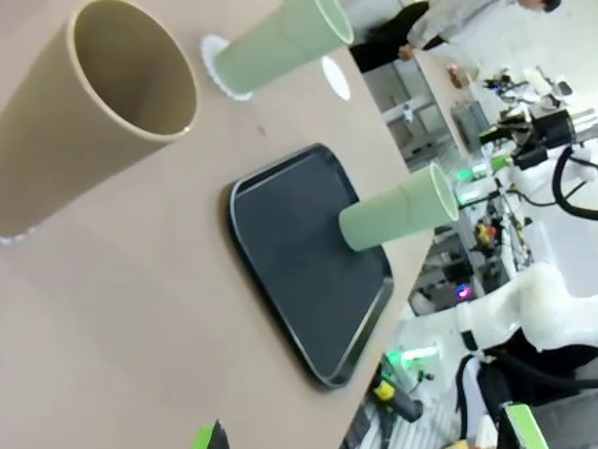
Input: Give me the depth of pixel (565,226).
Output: Approximately 93.4 in.
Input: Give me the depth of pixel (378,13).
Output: Approximately 148.9 in.
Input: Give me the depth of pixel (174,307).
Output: Approximately 16.3 in.
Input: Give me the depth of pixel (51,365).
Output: Approximately 11.7 in.
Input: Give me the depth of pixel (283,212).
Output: Approximately 24.3 in.
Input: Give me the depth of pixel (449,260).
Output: Approximately 106.1 in.
